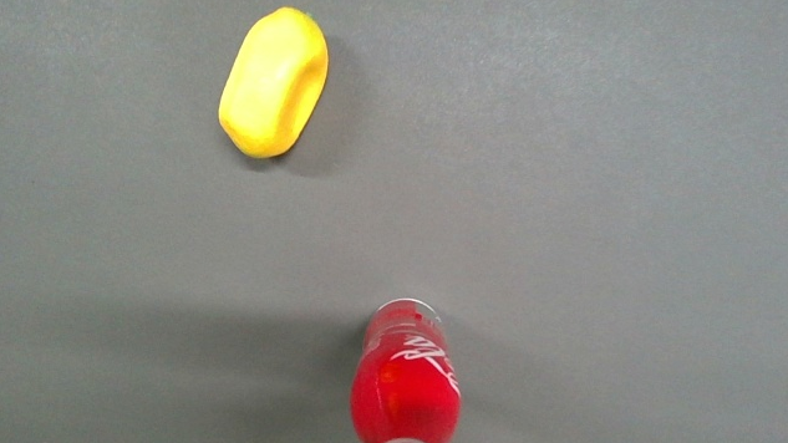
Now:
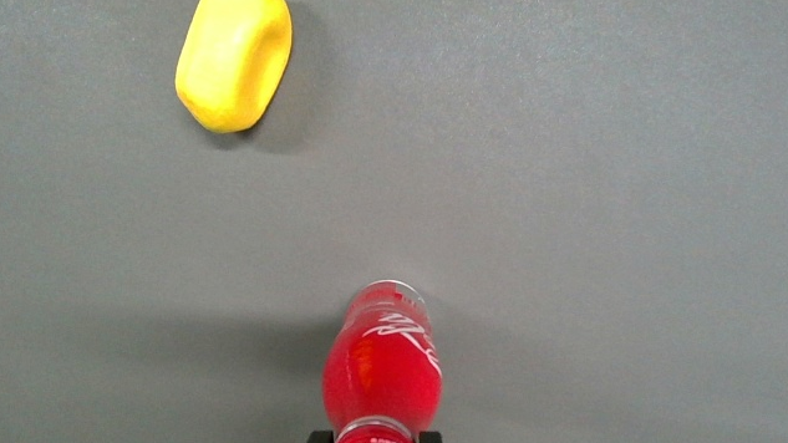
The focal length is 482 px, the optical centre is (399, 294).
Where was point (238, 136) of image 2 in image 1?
[272, 160]
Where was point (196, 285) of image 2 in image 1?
[224, 298]
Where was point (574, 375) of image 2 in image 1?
[578, 392]
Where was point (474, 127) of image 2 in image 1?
[495, 158]
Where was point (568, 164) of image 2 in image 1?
[580, 196]
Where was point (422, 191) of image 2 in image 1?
[443, 216]
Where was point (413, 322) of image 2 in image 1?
[435, 345]
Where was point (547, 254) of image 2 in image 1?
[557, 279]
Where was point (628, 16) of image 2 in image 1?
[641, 61]
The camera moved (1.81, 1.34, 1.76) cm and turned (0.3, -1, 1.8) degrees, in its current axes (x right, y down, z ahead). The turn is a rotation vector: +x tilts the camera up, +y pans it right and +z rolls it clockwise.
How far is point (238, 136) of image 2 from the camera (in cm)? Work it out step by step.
Same point in image 1: (272, 160)
Lens distortion: small
Without the rotation = (272, 160) rotated by (-0.3, 1, -1.8) degrees = (277, 167)
Parallax in x = 277 - 238 = 39 px
Pixels from centre = 277 - 399 = -122 px
Depth = (focal length * move right - pixels from centre * move ahead) / parallax = (482 * 1.81 - (-122) * 1.76) / 39 = (872.42 - (-214.72)) / 39 = 1087.14 / 39 = 27.9 cm
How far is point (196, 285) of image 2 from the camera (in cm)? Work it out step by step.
Same point in image 1: (224, 298)
Lens distortion: small
Without the rotation = (224, 298) rotated by (-0.3, 1, -1.8) degrees = (234, 306)
Parallax in x = 234 - 196 = 38 px
Pixels from centre = 234 - 399 = -165 px
Depth = (focal length * move right - pixels from centre * move ahead) / parallax = (482 * 1.81 - (-165) * 1.76) / 38 = (872.42 - (-290.4)) / 38 = 1162.82 / 38 = 30.6 cm
